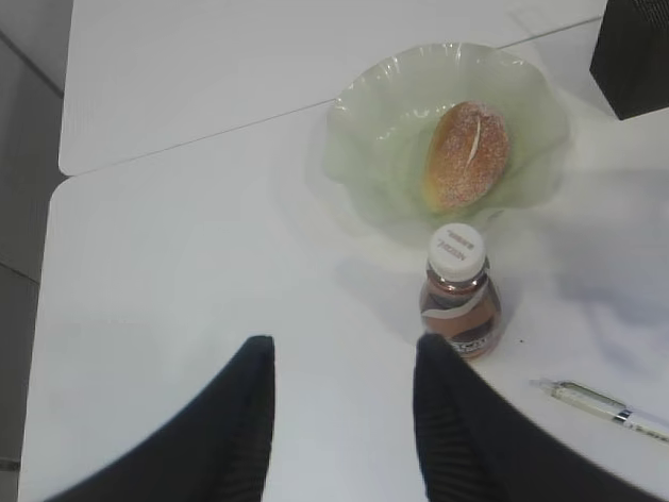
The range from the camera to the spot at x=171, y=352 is 0.498m.
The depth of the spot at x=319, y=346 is 0.465m.
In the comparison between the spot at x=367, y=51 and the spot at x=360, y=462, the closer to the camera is the spot at x=360, y=462.
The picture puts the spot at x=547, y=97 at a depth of 0.463m.
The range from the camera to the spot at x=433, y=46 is 0.521m.
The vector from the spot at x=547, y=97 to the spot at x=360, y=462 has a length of 0.348m.
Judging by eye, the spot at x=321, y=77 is 0.612m from the camera.
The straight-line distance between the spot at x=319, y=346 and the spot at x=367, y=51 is 0.357m.
